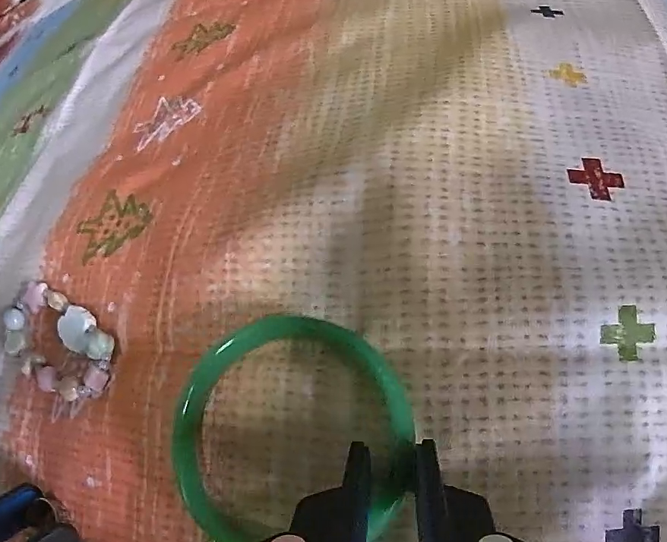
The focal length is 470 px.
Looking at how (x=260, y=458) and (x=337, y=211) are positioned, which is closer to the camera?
(x=260, y=458)

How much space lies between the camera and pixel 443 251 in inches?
5.35

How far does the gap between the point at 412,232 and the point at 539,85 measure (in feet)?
0.286

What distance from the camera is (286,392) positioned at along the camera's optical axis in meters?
0.131

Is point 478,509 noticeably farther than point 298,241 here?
No

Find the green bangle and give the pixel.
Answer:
[219, 383]

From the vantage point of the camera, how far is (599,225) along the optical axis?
12.7 centimetres

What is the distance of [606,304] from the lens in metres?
0.114

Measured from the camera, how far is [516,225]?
0.134 metres

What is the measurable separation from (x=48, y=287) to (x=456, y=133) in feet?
0.589

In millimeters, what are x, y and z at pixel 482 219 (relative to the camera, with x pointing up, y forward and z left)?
(17, 138, -45)

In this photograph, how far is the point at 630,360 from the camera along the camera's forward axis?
0.105 m

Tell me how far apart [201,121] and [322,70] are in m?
0.059

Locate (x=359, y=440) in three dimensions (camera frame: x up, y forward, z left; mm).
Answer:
(-45, 118, -6)

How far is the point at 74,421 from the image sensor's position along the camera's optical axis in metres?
0.147

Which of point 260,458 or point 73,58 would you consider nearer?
point 260,458

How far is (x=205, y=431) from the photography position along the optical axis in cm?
13.2

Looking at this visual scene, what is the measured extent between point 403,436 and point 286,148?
11.7cm
